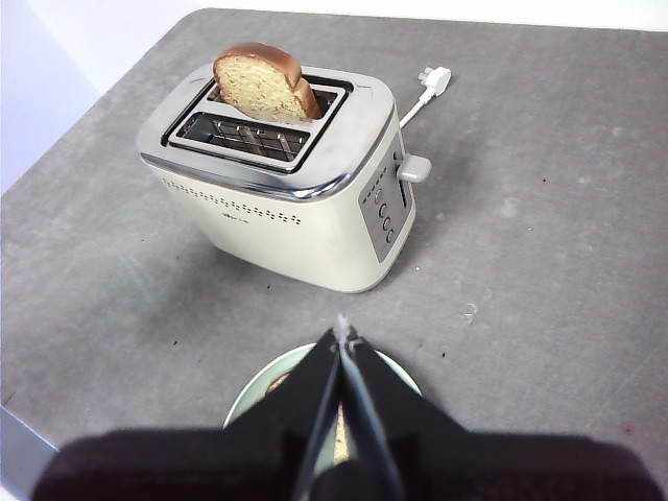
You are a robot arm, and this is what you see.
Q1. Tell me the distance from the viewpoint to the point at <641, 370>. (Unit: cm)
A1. 40.9 cm

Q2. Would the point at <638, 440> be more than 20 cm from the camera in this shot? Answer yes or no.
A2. Yes

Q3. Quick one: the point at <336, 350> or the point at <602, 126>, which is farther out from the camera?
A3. The point at <602, 126>

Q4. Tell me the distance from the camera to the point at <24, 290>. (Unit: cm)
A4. 65.1 cm

